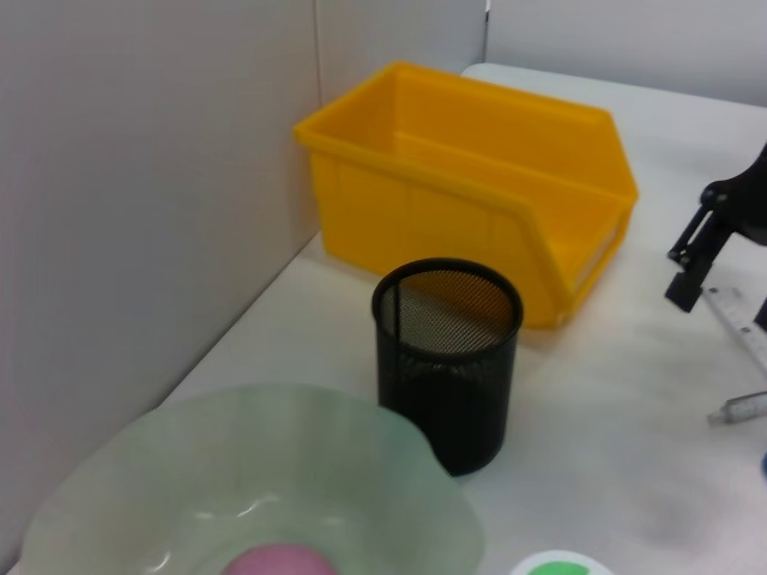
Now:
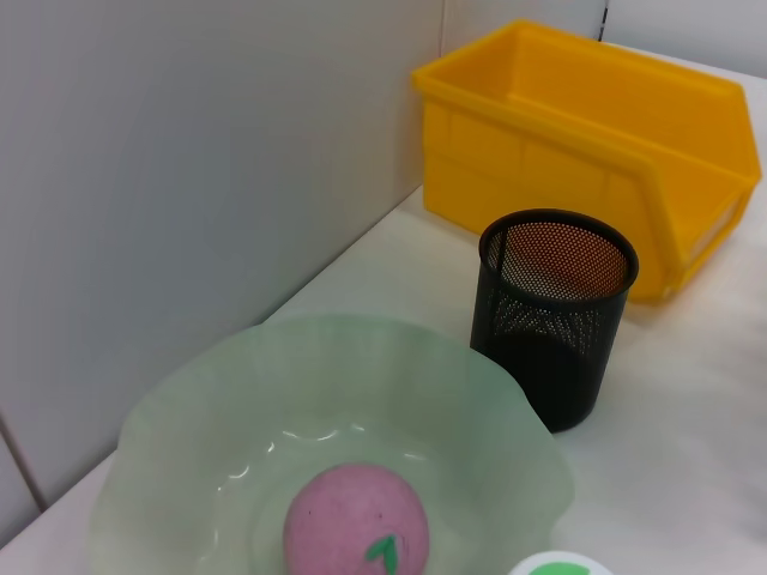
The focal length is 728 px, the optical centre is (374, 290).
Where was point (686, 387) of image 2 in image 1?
[587, 409]
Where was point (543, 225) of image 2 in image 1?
[433, 274]
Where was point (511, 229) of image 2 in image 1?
[403, 281]
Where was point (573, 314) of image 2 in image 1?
[468, 364]
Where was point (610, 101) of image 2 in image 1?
[490, 134]
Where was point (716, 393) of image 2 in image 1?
[615, 412]
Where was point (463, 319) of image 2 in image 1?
[371, 365]
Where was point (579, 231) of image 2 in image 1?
[467, 277]
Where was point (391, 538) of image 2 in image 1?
out of view
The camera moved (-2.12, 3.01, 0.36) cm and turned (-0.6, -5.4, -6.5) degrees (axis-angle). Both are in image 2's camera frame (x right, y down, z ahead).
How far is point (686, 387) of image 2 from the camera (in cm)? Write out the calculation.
Match in image 1: (587, 409)
Lens distortion: small
Corrected for the turn = (587, 409) rotated by (0.6, 5.4, 6.5) degrees = (648, 433)
Shift in y = 433 - 387 = 46 px
Pixels from centre = 433 - 290 = 143 px
Depth = (focal length · move down - pixels from centre · move ahead) / shift = (728 · 3.01 - 143 · 0.36) / 46 = (2191.28 - 51.48) / 46 = 2139.8 / 46 = 46.5 cm
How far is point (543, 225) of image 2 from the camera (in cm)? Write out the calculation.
Match in image 1: (433, 274)
Lens distortion: small
Corrected for the turn = (433, 274) rotated by (0.6, 5.4, 6.5) degrees = (505, 277)
Shift in y = 277 - 225 = 52 px
Pixels from centre = 277 - 290 = -13 px
Depth = (focal length · move down - pixels from centre · move ahead) / shift = (728 · 3.01 - (-13) · 0.36) / 52 = (2191.28 - (-4.68)) / 52 = 2195.96 / 52 = 42.2 cm
